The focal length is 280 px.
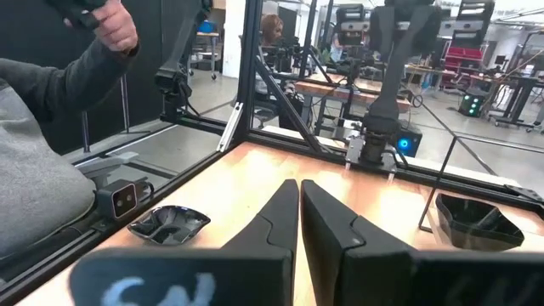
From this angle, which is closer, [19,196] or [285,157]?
[19,196]

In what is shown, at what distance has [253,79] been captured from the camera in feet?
2.558

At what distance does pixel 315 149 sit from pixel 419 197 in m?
0.278

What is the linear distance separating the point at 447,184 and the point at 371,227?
0.691 m

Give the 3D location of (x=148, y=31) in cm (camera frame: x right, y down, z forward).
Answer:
(-111.9, -115.0, 253.3)

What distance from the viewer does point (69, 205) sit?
0.399 meters

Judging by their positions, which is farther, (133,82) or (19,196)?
(133,82)

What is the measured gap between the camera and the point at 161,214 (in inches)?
16.77

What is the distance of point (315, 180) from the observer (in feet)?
2.049

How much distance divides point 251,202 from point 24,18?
6.133ft

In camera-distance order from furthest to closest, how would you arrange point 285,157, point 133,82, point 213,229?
point 133,82
point 285,157
point 213,229

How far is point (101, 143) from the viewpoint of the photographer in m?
2.466

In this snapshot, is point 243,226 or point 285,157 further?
point 285,157

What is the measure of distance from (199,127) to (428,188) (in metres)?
0.660

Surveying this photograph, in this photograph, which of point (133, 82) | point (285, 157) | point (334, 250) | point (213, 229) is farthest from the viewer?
point (133, 82)

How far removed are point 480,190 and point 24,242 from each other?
82.8 cm

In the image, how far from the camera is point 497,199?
597 mm

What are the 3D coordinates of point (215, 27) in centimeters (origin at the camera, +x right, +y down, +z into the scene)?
(-84.1, -198.6, 427.4)

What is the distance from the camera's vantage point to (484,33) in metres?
0.344

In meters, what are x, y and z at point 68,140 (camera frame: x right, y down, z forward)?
(-1.593, -0.120, 2.171)

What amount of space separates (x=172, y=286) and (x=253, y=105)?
31.51 inches

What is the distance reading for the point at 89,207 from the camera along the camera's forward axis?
0.424 meters

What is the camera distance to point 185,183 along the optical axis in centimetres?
56.5
